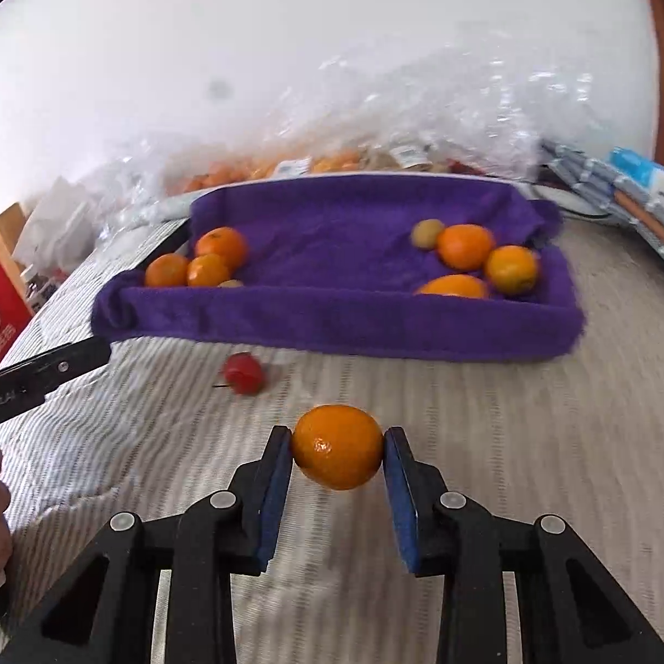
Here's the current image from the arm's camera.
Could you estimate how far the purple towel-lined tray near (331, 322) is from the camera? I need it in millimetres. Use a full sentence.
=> The z-distance from the camera to the purple towel-lined tray near (331, 322) is 186 millimetres.
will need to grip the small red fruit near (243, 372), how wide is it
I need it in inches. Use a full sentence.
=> From the image, the width of the small red fruit near (243, 372) is estimated at 1.1 inches.
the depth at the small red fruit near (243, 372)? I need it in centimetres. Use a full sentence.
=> Relative to the camera, the small red fruit near (243, 372) sits at a depth of 17.7 centimetres.
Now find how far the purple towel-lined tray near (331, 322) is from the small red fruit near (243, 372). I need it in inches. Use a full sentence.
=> As the crow flies, the small red fruit near (243, 372) to the purple towel-lined tray near (331, 322) is 2.2 inches.
